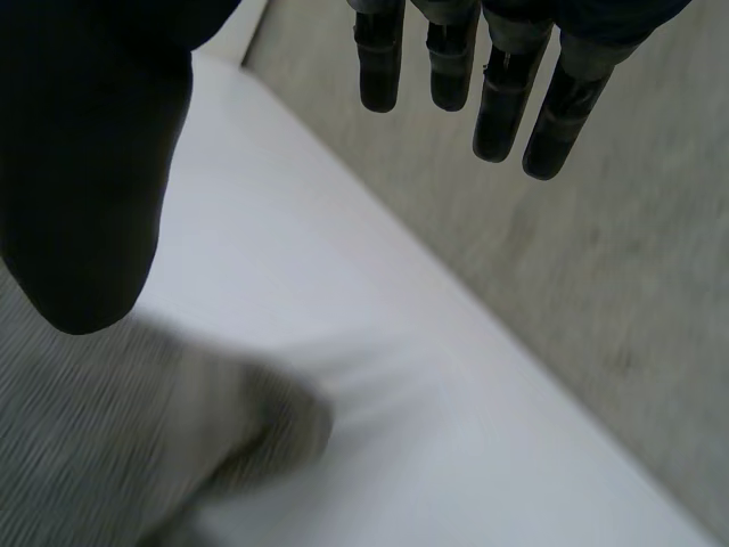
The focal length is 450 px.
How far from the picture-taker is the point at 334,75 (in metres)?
0.705

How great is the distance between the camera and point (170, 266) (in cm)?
33.2

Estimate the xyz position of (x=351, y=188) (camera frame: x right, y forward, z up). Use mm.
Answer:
(-13, 640, 115)

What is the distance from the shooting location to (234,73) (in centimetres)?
76.8

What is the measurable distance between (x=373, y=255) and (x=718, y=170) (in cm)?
34.6

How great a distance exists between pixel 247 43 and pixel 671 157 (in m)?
0.695

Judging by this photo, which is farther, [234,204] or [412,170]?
[412,170]

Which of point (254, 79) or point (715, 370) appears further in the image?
point (254, 79)

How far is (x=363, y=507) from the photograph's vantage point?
25.5 cm

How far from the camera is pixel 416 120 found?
0.616 m

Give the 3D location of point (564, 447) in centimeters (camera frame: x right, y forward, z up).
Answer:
(19.1, 41.8, -16.6)

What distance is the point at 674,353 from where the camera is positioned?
0.446 meters

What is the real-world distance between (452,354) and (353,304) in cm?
11.1

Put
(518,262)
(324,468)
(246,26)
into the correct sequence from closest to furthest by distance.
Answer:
(324,468)
(518,262)
(246,26)

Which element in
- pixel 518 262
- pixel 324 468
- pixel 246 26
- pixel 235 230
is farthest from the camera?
pixel 246 26

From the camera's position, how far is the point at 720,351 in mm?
424

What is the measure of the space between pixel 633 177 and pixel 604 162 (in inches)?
1.32

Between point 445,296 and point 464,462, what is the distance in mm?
236

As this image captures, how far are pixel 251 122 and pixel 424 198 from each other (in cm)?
26.7

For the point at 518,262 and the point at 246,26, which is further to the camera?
the point at 246,26

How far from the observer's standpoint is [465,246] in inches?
22.93

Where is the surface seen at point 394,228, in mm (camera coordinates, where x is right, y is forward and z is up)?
(46, 612, 56)

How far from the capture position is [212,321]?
31.6 cm
